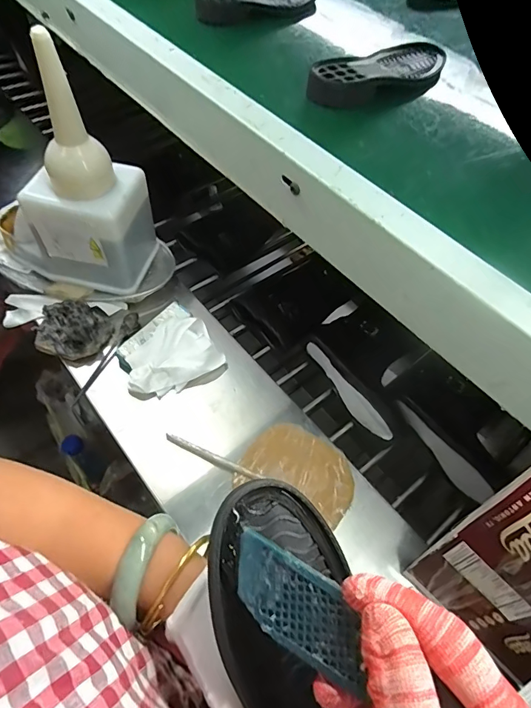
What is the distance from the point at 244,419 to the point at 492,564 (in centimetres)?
36.0

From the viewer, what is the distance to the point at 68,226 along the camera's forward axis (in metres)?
0.625

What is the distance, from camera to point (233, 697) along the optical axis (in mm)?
217

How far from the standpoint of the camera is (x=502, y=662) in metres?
0.445

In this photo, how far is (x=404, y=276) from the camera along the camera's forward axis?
378 millimetres

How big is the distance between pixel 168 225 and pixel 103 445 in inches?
20.48

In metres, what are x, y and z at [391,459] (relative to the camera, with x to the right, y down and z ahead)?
(0.252, 0.210, 0.841)

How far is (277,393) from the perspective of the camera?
2.193 ft

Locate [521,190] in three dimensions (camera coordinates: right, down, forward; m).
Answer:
(0.267, -0.171, 0.438)

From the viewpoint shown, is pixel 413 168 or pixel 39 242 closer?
pixel 413 168

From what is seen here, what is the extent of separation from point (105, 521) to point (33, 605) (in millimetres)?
83

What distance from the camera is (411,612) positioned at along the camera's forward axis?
168 mm

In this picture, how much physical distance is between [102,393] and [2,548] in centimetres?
43.6

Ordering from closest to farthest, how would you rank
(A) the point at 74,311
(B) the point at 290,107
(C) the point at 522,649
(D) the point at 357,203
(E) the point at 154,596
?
(E) the point at 154,596 < (D) the point at 357,203 < (C) the point at 522,649 < (B) the point at 290,107 < (A) the point at 74,311

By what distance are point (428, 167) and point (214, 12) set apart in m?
0.420

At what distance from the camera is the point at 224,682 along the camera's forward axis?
0.725 feet

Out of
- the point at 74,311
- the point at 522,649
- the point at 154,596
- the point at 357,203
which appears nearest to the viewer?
the point at 154,596

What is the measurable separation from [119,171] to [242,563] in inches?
24.42

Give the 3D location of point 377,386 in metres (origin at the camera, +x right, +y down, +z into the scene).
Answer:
(0.192, 0.056, 0.722)

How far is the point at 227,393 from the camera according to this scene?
653 mm

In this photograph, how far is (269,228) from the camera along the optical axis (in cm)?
87.8

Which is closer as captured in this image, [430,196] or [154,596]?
[154,596]

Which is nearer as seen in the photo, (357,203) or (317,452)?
(357,203)
